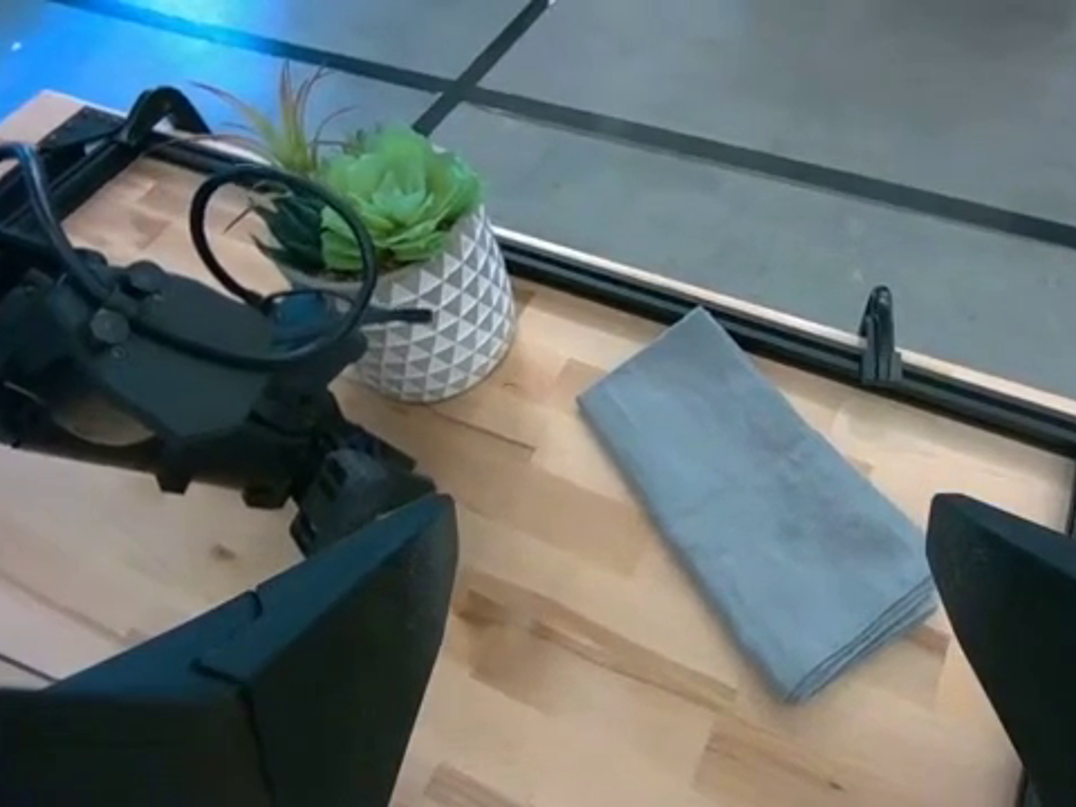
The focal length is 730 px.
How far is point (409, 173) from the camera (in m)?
0.421
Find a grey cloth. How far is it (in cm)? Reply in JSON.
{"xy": [799, 548], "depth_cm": 43.8}
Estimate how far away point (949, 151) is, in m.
1.864
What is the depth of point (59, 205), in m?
0.652
